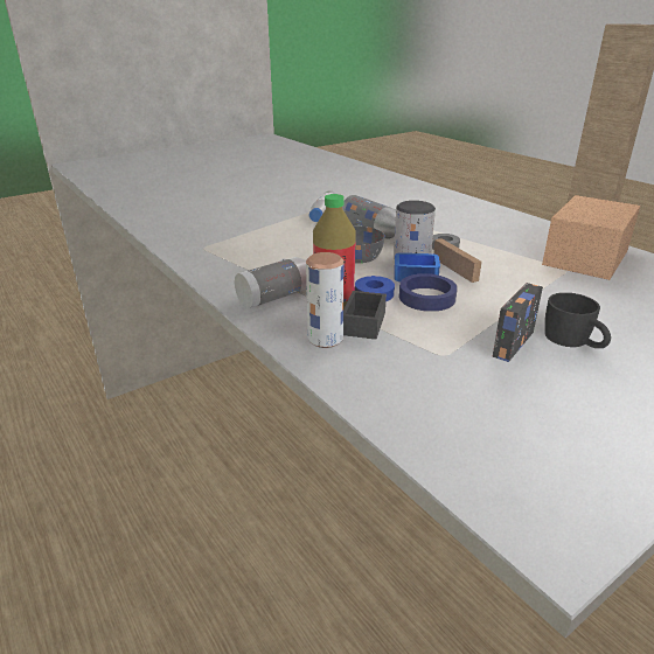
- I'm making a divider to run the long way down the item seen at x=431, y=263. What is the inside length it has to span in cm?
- ~6.6 cm
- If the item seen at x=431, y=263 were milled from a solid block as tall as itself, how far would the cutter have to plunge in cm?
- ~2.3 cm
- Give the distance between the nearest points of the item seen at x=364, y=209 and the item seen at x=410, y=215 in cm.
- ~2.3 cm
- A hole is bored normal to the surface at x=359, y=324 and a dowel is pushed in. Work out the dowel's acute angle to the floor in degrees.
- ~1°
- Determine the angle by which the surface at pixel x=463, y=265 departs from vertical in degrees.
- ~0°
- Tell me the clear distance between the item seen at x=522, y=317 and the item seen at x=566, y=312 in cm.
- ~1.1 cm
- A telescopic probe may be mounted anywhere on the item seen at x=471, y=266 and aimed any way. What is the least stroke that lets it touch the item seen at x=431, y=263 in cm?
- ~2.7 cm
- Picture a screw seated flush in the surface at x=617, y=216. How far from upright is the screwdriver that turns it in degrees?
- ~0°
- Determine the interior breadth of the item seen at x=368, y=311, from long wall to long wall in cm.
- ~4.4 cm
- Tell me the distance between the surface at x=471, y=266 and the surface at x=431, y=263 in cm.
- ~8.1 cm
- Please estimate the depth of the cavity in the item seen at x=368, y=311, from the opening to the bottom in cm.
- ~2.9 cm
